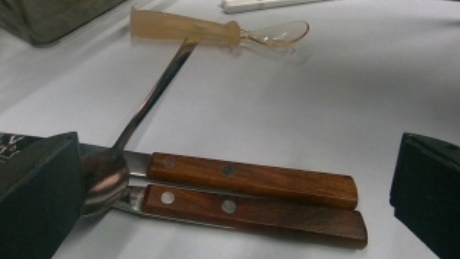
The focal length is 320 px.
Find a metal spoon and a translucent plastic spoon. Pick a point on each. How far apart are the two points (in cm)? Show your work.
Metal spoon: pixel (103, 164), depth ≈ 13.2 cm
Translucent plastic spoon: pixel (158, 25), depth ≈ 22.5 cm
Offset across the image ≈ 8.7 cm
Depth offset = 22.5 − 13.2 = 9.3 cm
Distance = √(offset across the image² + depth offset²) = √(8.7² + 9.3²) = 12.7 cm
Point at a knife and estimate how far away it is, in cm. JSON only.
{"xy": [312, 188], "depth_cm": 14.6}
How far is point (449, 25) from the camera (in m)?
0.29
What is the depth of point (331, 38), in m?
0.26
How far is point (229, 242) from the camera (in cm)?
13.8
